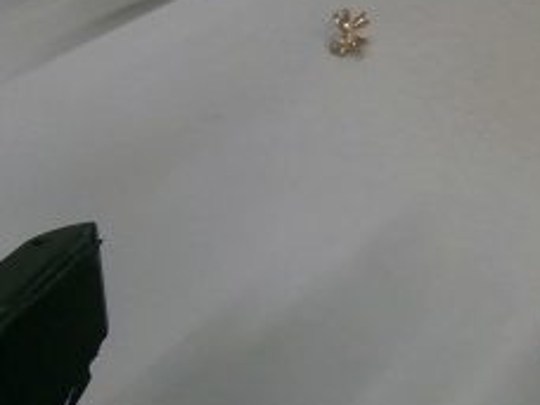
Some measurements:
(1) What's farther from the viewpoint: the spot at pixel (254, 193) or the spot at pixel (406, 354)?
(A) the spot at pixel (406, 354) (B) the spot at pixel (254, 193)
Solution: (B) the spot at pixel (254, 193)
(2) Tell me which of the spot at pixel (361, 55) and the spot at pixel (169, 375) sits nearer to the lens.
(A) the spot at pixel (169, 375) (B) the spot at pixel (361, 55)
Solution: (A) the spot at pixel (169, 375)
(3) hey which is further back, the spot at pixel (413, 223) or the spot at pixel (515, 81)
(A) the spot at pixel (413, 223) (B) the spot at pixel (515, 81)
Solution: (B) the spot at pixel (515, 81)
(4) What's the length of the vector from the spot at pixel (361, 55) to the spot at pixel (515, 81)?
(A) 2.3 inches (B) 1.1 inches (C) 1.6 inches
Solution: (A) 2.3 inches
(5) What's the camera depth reading for the spot at pixel (290, 31)?
(A) 8.0 inches (B) 16.1 inches
Solution: (A) 8.0 inches
(6) Report the point-to-point distance between the spot at pixel (254, 193) and the spot at pixel (169, 375).
(A) 7.7 inches (B) 5.2 inches (C) 2.4 inches (D) 3.5 inches
Solution: (C) 2.4 inches
